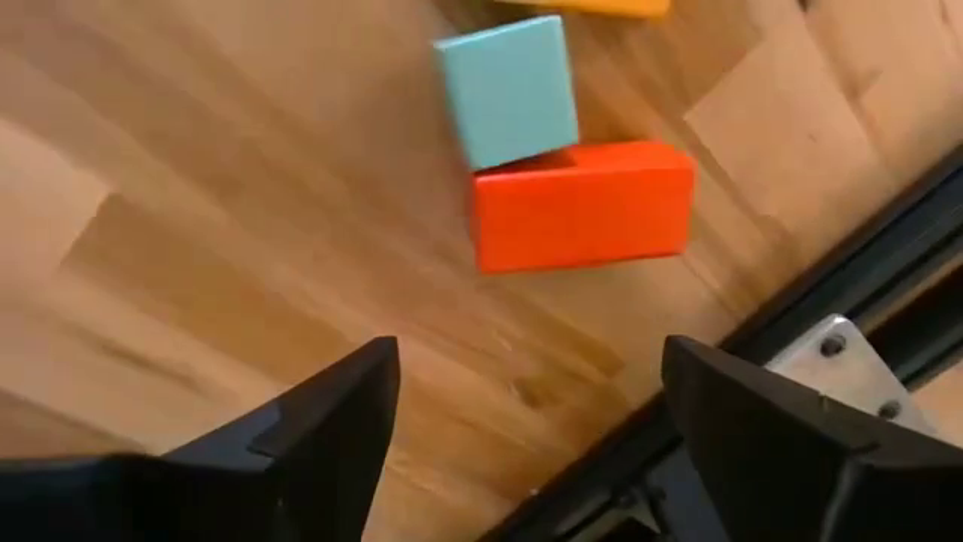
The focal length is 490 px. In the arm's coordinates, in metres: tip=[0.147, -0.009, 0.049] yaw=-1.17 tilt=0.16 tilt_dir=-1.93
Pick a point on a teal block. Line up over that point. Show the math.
Teal block: at (506, 60)
Where the gripper would land: (513, 276)
Error right in the image: about -0.003 m
Error up in the image: about 0.058 m
Image right, in the arm's axes = (cos(yaw), sin(yaw)) = (cos(-1.17), sin(-1.17)) = (0.390, -0.921)
Image up, in the arm's axes = (-sin(yaw), cos(yaw)) = (0.921, 0.390)
Move = error right * image right + error up * image up = -0.003 * (0.390, -0.921) + 0.058 * (0.921, 0.390) = (0.052, 0.025) m
New position = tip + move = (0.147, -0.009) + (0.052, 0.025) = (0.199, 0.016) m
Length of the move = sqrt(0.052^2 + 0.025^2) = 0.058 m
Already lined up (within 0.02 m)? 0.058 >= 0.02, so no
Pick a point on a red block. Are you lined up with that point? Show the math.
Red block: at (583, 205)
Where the gripper would land: (513, 276)
Error right in the image: about 0.019 m
Error up in the image: about 0.020 m
Image right, in the arm's axes = (cos(yaw), sin(yaw)) = (cos(-1.17), sin(-1.17)) = (0.390, -0.921)
Image up, in the arm's axes = (-sin(yaw), cos(yaw)) = (0.921, 0.390)
Move = error right * image right + error up * image up = 0.019 * (0.390, -0.921) + 0.020 * (0.921, 0.390) = (0.026, -0.010) m
New position = tip + move = (0.147, -0.009) + (0.026, -0.010) = (0.173, -0.019) m
Length of the move = sqrt(0.026^2 + (-0.010)^2) = 0.028 m
Lined up (within 0.02 m)? 0.028 >= 0.02, so no
